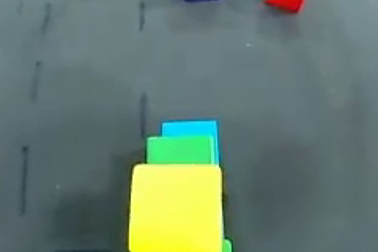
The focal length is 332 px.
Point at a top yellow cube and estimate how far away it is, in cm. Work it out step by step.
Pixel: (177, 210)
Endpoints: (129, 210), (221, 210)
Size in pixels = 221 - 129 = 92 px
True size ≈ 3.0 cm
Distance = focal length × true size / size in pixels = 332 × 3.0 / 92 = 10.8 cm
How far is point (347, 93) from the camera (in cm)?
21.9
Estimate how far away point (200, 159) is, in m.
0.144
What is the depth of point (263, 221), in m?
0.193
